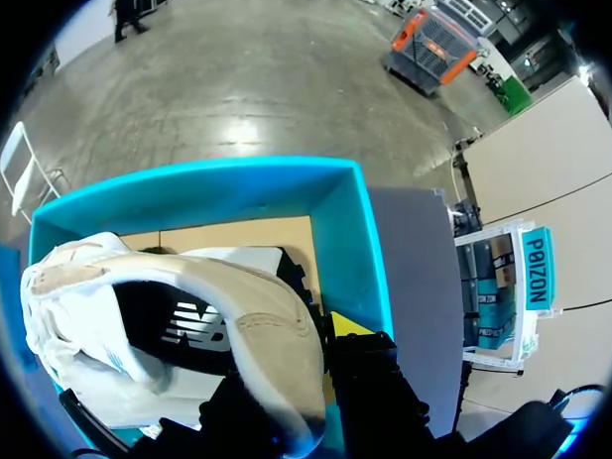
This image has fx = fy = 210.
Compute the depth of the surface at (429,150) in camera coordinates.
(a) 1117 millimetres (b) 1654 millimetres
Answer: b
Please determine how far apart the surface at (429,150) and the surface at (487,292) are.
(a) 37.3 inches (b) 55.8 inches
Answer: b
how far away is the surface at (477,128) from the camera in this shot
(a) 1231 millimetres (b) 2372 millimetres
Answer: b
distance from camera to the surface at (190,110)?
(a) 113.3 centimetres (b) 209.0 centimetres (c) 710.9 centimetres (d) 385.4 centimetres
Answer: a
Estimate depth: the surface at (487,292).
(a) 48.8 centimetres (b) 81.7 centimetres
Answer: b
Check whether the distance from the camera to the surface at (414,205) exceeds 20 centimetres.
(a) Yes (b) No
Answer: a
